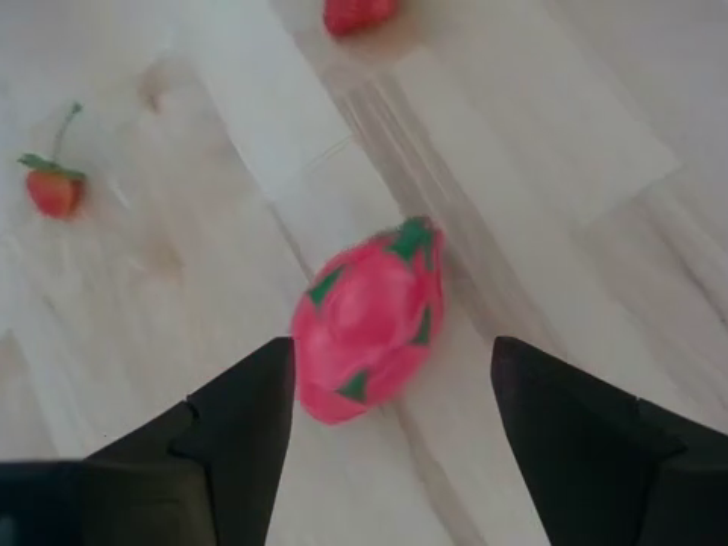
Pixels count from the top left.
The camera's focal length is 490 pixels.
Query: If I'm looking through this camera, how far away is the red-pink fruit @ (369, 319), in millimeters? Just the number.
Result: 149
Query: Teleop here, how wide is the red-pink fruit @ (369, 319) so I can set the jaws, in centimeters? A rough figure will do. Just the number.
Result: 5
